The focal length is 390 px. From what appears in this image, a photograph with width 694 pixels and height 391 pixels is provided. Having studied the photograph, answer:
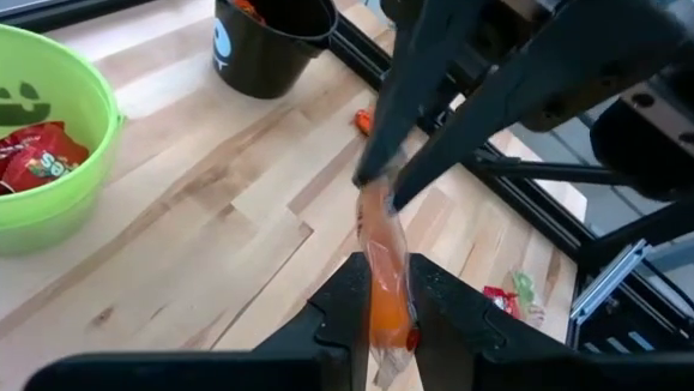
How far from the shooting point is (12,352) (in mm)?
278

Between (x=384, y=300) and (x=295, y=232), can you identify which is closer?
(x=384, y=300)

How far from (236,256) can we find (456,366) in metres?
0.346

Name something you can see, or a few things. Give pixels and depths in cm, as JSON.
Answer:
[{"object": "green cup", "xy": [20, 127], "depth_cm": 33.4}, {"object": "orange wrapped candy", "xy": [385, 277], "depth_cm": 9.7}, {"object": "black cup", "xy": [267, 37], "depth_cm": 41.4}]

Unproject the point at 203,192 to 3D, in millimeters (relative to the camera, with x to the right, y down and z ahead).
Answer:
(-150, -3, 406)

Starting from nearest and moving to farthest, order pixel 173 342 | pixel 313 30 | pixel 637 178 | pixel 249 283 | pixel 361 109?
pixel 637 178 → pixel 173 342 → pixel 249 283 → pixel 313 30 → pixel 361 109

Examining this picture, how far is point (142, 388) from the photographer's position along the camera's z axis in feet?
0.117

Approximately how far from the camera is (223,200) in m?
0.411

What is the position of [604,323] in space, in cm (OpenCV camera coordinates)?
(44.4, 22.0, 65.1)

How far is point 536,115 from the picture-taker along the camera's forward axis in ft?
0.427

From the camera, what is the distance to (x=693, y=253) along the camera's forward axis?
1.957 m

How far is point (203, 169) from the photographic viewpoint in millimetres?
419

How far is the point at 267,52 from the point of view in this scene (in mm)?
432

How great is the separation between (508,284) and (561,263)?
5.55 inches

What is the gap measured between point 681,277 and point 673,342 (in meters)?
2.597

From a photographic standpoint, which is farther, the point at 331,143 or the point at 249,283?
the point at 331,143

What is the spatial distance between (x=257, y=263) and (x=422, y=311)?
0.326 metres

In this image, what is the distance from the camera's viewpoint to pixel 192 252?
0.370 m
